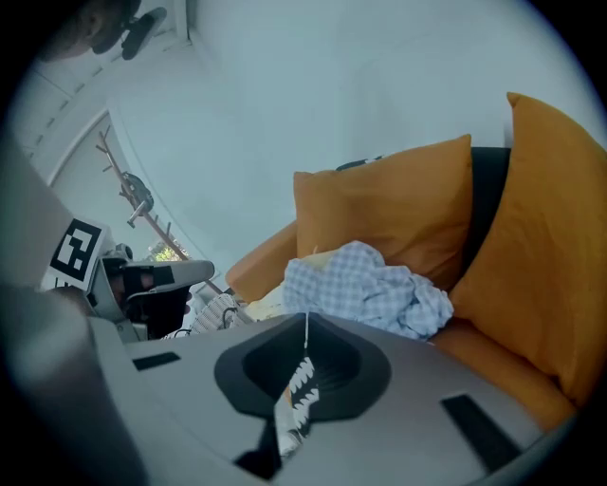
Out of point column 360, row 231 and point column 292, row 165, the one further from the camera is point column 292, row 165.
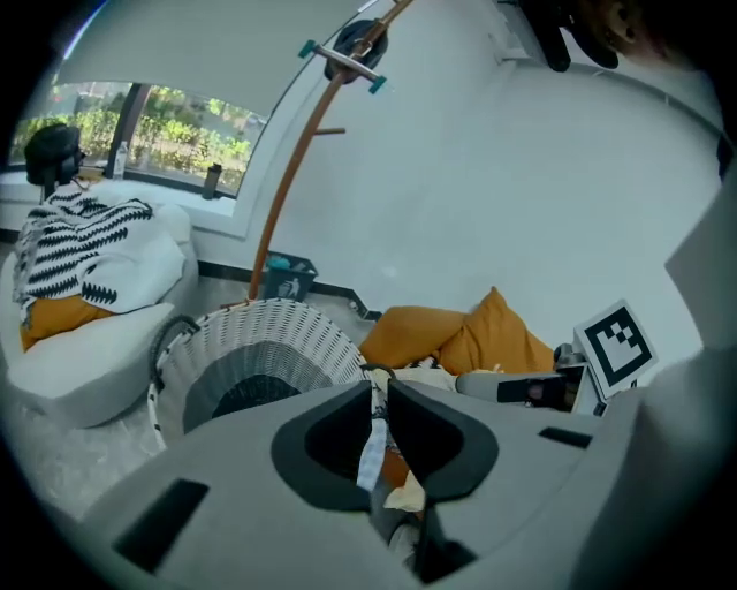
Out of point column 333, row 226 and point column 247, row 187, the one further from the camera is point column 333, row 226.
